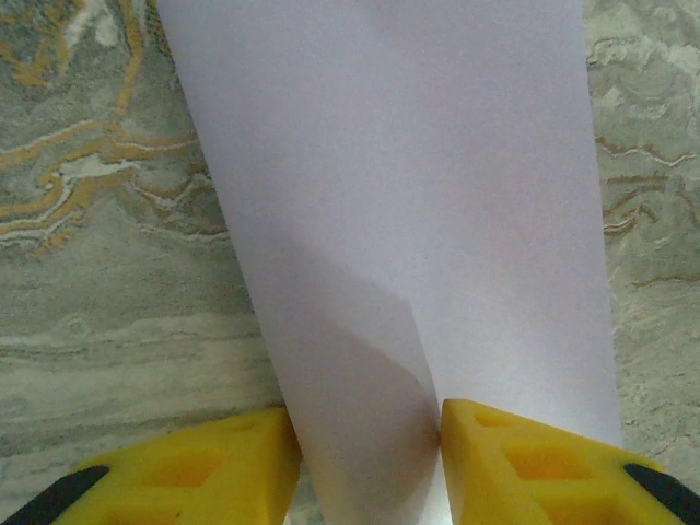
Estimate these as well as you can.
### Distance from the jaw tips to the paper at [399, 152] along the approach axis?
20 mm

